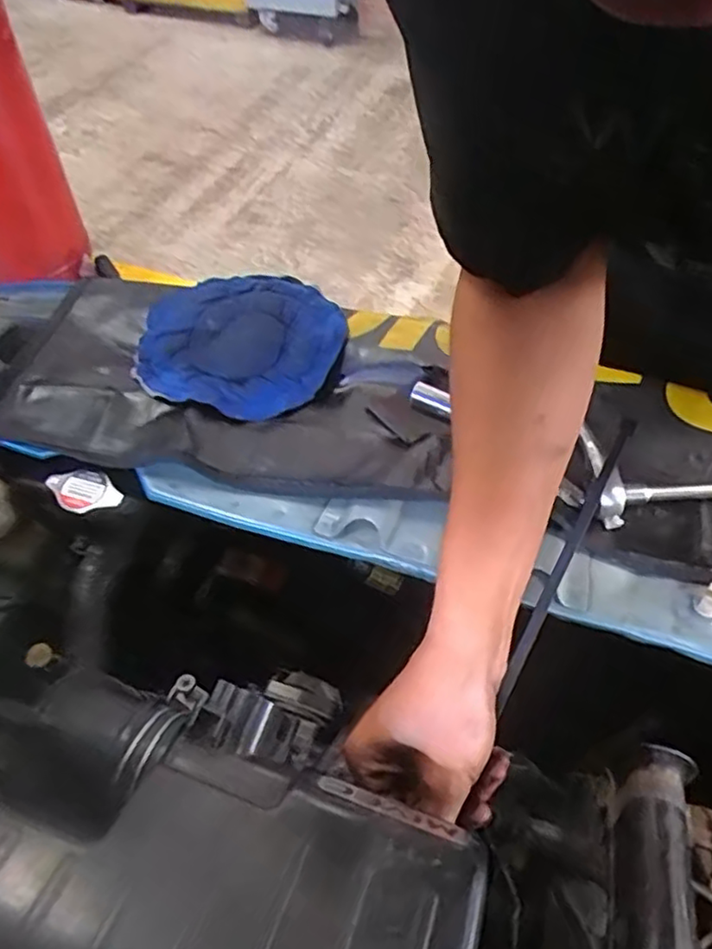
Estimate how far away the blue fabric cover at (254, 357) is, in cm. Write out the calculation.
Edges: (136, 349), (343, 348)
True size ≈ 18.9 cm
Size in the image = sqrt((343 - 136)^2 + (349 - 348)^2) = 207 px
Focal length ≈ 660 px
Distance from the camera = focal length * true size / size in the image = 660 * 18.9 / 207 = 60.3 cm
